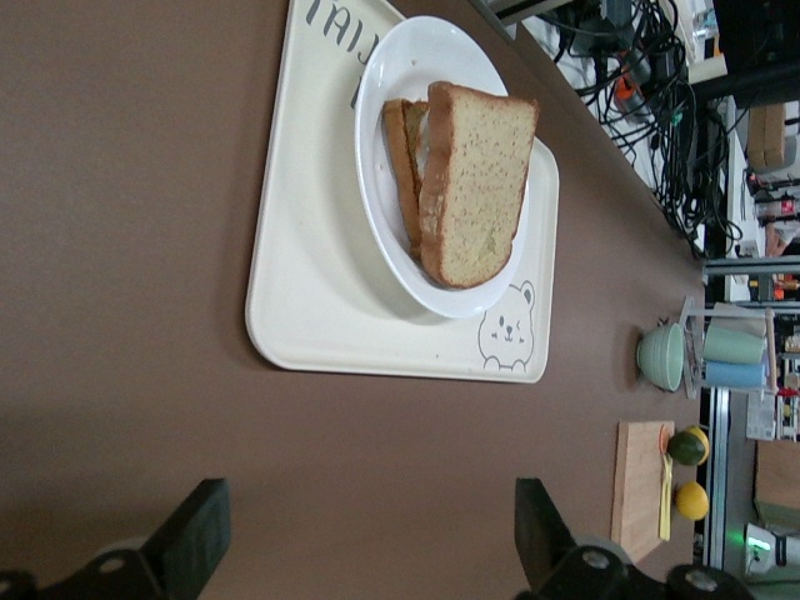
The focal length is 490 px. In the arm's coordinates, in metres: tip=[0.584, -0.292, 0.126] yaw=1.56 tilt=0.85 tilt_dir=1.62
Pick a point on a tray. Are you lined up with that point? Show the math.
Tray: pixel (329, 309)
Spot straight below the gripper: (195, 421)
Offset right in the image ≈ 0.091 m
Offset up in the image ≈ 0.054 m
Image right, in the arm's axes = (cos(yaw), sin(yaw)) = (cos(1.56), sin(1.56)) = (0.011, 1.000)
Image up, in the arm's axes = (-sin(yaw), cos(yaw)) = (-1.000, 0.011)
Move = offset right × image right + offset up × image up = 0.091 × (0.011, 1.000) + 0.054 × (-1.000, 0.011) = (-0.053, 0.092) m
Target = tip + move = (0.584, -0.292) + (-0.053, 0.092) = (0.531, -0.200) m
Length of the move = √((-0.053)² + 0.092²) = 0.106 m
Lined up (within 0.02 m)? 0.106 ≥ 0.02, so no
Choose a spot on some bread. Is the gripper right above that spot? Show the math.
Bread: pixel (481, 131)
Spot straight below the gripper: (195, 421)
Offset right in the image ≈ 0.188 m
Offset up in the image ≈ 0.177 m
Image right, in the arm's axes = (cos(yaw), sin(yaw)) = (cos(1.56), sin(1.56)) = (0.011, 1.000)
Image up, in the arm's axes = (-sin(yaw), cos(yaw)) = (-1.000, 0.011)
Move = offset right × image right + offset up × image up = 0.188 × (0.011, 1.000) + 0.177 × (-1.000, 0.011) = (-0.175, 0.190) m
Target = tip + move = (0.584, -0.292) + (-0.175, 0.190) = (0.409, -0.102) m
Length of the move = √((-0.175)² + 0.190²) = 0.258 m
Lined up (within 0.02 m)? 0.258 ≥ 0.02, so no
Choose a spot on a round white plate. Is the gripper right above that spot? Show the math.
Round white plate: pixel (426, 50)
Spot straight below the gripper: (195, 421)
Offset right in the image ≈ 0.178 m
Offset up in the image ≈ 0.246 m
Image right, in the arm's axes = (cos(yaw), sin(yaw)) = (cos(1.56), sin(1.56)) = (0.011, 1.000)
Image up, in the arm's axes = (-sin(yaw), cos(yaw)) = (-1.000, 0.011)
Move = offset right × image right + offset up × image up = 0.178 × (0.011, 1.000) + 0.246 × (-1.000, 0.011) = (-0.244, 0.181) m
Target = tip + move = (0.584, -0.292) + (-0.244, 0.181) = (0.340, -0.111) m
Length of the move = √((-0.244)² + 0.181²) = 0.304 m
Lined up (within 0.02 m)? 0.304 ≥ 0.02, so no
